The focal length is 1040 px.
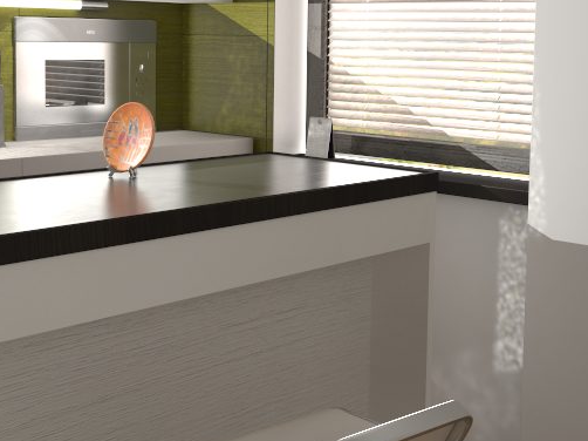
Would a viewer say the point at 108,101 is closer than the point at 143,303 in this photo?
No

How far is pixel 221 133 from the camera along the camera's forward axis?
4376 millimetres

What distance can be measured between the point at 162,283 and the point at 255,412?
2.27ft

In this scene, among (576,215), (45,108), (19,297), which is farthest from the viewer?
(45,108)

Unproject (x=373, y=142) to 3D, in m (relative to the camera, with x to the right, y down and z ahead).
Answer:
(0.31, -0.30, 4.02)

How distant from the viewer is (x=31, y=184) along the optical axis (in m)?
2.56

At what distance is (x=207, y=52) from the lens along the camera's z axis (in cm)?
438

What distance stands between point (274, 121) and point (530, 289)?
1347 mm

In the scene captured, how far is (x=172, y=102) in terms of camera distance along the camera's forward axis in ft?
14.7

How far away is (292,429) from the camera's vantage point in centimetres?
206

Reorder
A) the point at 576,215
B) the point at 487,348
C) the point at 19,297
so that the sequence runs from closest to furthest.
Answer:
the point at 19,297 → the point at 576,215 → the point at 487,348

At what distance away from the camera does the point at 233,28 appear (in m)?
4.26

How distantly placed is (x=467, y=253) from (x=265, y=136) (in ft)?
3.43

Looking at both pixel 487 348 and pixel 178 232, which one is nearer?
pixel 178 232

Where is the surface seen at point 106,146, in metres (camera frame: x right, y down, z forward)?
(-0.49, -0.20, 2.75)

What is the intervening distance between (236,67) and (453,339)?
1.45 metres

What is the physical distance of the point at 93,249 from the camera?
2055mm

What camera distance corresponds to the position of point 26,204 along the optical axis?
89.5 inches

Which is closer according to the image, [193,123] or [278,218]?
[278,218]

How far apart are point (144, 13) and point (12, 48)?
2.08 feet

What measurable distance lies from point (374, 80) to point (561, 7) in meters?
1.07

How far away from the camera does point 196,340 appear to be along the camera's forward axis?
8.45ft

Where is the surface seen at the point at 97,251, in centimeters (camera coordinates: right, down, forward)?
(-38, 6, 207)
